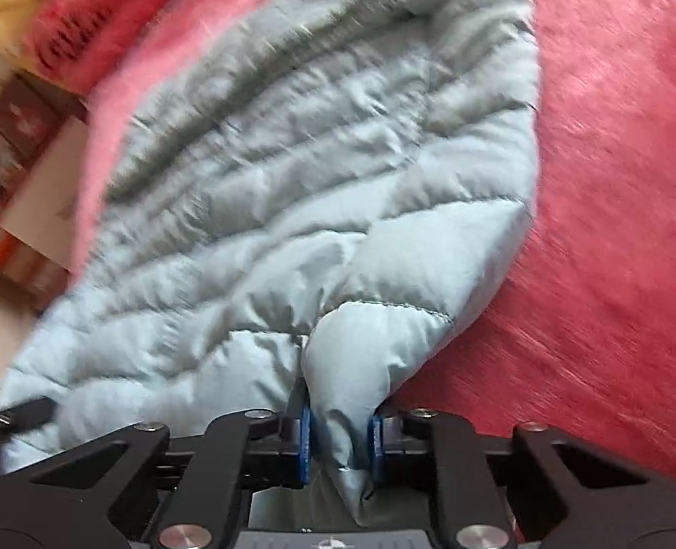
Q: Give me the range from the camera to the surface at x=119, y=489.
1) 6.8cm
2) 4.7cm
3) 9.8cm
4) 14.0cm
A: 1
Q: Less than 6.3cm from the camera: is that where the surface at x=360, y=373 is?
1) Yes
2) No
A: 2
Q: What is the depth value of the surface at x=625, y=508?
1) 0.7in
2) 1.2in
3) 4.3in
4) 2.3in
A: 4
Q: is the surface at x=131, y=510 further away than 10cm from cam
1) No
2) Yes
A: 1
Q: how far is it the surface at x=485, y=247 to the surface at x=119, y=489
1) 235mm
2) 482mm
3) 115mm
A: 3
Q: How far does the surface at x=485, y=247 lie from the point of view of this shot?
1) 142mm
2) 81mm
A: 1
